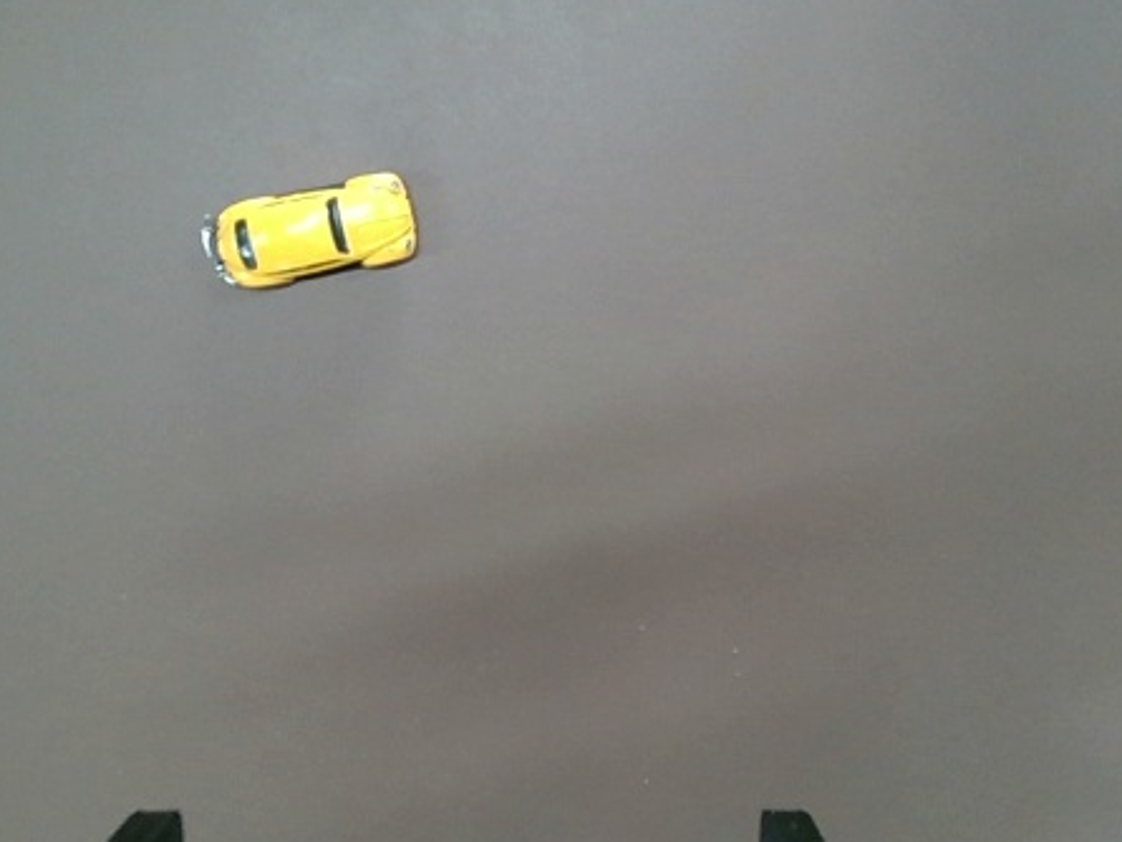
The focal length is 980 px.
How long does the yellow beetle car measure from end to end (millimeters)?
117

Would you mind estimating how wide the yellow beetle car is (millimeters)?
42

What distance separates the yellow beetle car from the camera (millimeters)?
515

